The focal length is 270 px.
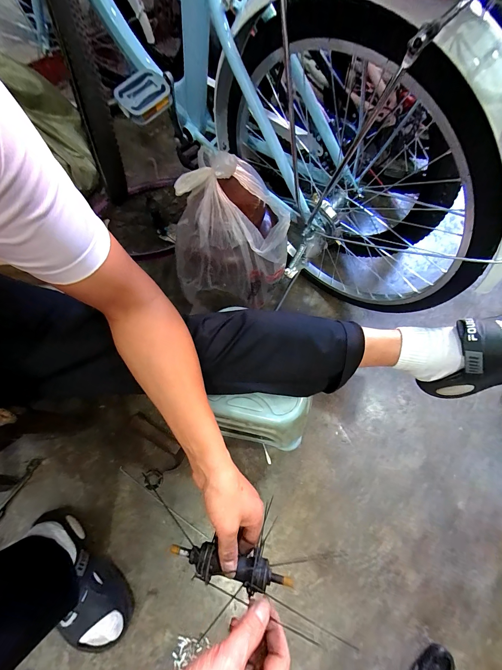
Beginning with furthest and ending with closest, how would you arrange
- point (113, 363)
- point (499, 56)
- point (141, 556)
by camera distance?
point (141, 556) → point (113, 363) → point (499, 56)

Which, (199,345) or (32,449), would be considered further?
(32,449)

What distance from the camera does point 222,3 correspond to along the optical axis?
387 mm

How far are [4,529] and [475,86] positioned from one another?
3.506 ft

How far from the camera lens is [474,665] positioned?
1.723ft

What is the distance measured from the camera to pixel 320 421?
0.69 metres

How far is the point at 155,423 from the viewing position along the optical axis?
2.232ft

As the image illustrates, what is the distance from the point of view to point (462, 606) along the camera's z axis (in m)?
0.55

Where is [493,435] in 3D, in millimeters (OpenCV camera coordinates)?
(602, 250, 679)

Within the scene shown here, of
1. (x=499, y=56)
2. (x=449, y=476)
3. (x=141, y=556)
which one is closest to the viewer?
(x=499, y=56)

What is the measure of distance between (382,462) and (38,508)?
80.0cm

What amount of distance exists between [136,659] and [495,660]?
69.1 centimetres

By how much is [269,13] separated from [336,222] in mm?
334

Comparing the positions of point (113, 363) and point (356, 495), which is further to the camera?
point (356, 495)

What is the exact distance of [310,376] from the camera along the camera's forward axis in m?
0.46

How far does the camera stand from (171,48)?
106.2cm

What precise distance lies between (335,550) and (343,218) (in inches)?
28.07

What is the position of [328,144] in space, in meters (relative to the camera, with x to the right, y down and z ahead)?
(0.153, -0.377, 0.541)

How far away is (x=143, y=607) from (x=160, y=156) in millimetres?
1314

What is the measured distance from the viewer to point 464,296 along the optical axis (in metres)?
0.83

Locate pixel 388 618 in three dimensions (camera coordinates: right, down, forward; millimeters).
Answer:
(278, 570, 551)

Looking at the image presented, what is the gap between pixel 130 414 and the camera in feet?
2.25

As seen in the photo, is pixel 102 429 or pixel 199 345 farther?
pixel 102 429
